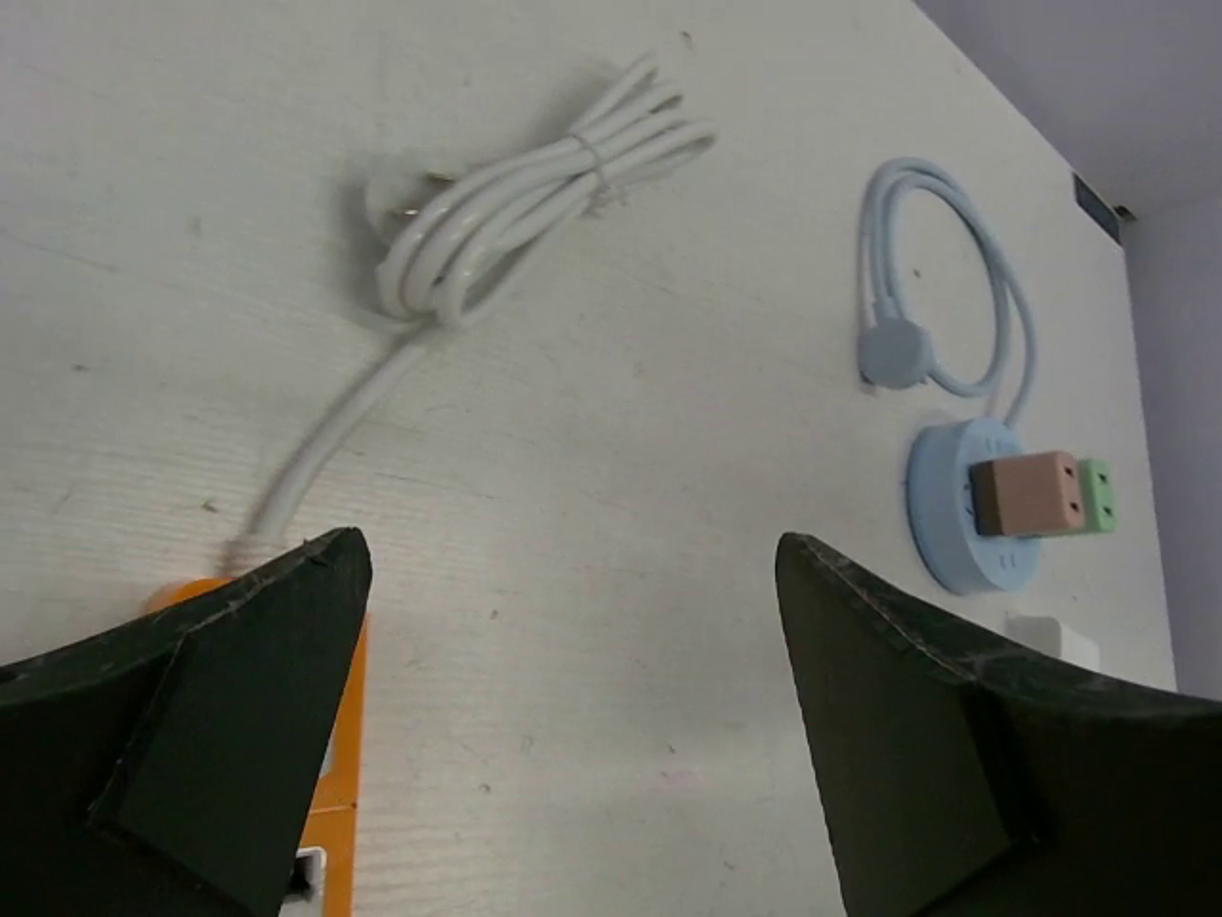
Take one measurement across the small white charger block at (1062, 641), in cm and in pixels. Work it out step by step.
True size ≈ 6.5 cm
Opposite edges: (1007, 619), (1101, 657)
Size in pixels = √((1101 − 1007)² + (657 − 619)²) = 101 px
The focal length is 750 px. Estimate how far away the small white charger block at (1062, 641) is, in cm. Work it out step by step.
Depth = focal length × true size / size in pixels = 750 × 6.5 / 101 = 48.3 cm
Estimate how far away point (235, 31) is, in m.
0.23
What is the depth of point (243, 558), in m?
0.21
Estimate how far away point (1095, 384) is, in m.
0.63
